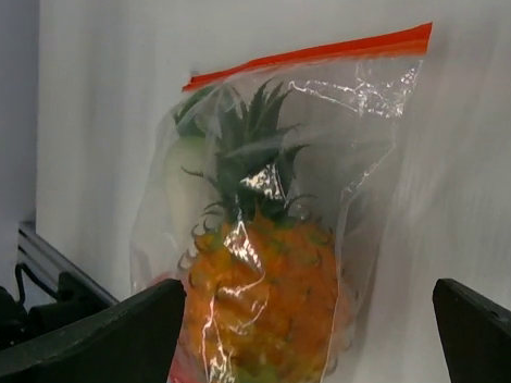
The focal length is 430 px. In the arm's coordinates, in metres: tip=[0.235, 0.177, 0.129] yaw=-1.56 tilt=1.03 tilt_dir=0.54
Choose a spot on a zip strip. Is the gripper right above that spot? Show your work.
Zip strip: pixel (411, 42)
Spot straight below the gripper: (444, 259)
Error right in the picture ≈ 0.006 m (as if seen from straight overhead; perspective puts the point's pixel left of the landing spot)
Error up in the picture ≈ 0.102 m
Picture right, in the arm's axes = (cos(yaw), sin(yaw)) = (cos(-1.56), sin(-1.56)) = (0.011, -1.000)
Picture up, in the arm's axes = (-sin(yaw), cos(yaw)) = (1.000, 0.011)
Move = error right × picture right + error up × picture up = 0.006 × (0.011, -1.000) + 0.102 × (1.000, 0.011) = (0.102, -0.005) m
Target = tip + move = (0.235, 0.177) + (0.102, -0.005) = (0.337, 0.172) m
Length of the move = √(0.102² + (-0.005)²) = 0.102 m
Lined up (within 0.02 m)? 0.102 ≥ 0.02, so no
